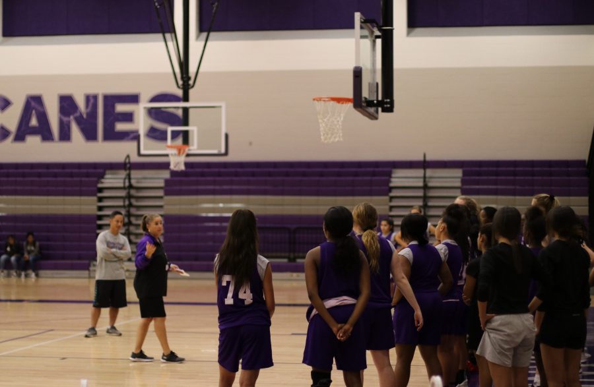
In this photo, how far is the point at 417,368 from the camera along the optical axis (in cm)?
782

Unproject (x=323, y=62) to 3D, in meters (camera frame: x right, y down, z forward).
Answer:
(0.69, -3.45, 19.77)

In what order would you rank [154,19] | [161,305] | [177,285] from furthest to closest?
[154,19]
[177,285]
[161,305]

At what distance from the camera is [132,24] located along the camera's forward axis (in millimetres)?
20656

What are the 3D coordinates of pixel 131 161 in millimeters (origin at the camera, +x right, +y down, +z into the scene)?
(-4518, -866, 20438)

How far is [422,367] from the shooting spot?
7883mm

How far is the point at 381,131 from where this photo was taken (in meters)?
19.5

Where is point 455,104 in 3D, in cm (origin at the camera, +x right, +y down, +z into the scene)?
(405, -228, 1917)

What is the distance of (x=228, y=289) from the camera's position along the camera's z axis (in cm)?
505

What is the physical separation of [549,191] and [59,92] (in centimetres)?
1324

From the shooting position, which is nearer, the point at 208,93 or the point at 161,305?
the point at 161,305

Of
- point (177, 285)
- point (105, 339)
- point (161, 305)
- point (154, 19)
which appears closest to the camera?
point (161, 305)

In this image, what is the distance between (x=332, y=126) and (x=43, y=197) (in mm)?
7905

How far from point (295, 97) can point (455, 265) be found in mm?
14202

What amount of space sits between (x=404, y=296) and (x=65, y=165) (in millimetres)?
16608

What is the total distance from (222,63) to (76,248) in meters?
6.23

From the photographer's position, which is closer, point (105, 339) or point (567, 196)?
point (105, 339)

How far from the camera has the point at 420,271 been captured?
5.63 metres

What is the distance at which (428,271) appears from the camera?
5.63m

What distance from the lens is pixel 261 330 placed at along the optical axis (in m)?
5.02

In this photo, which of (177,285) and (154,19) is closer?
(177,285)

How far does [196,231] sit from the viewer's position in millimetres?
19406

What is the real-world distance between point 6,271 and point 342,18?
10809 mm
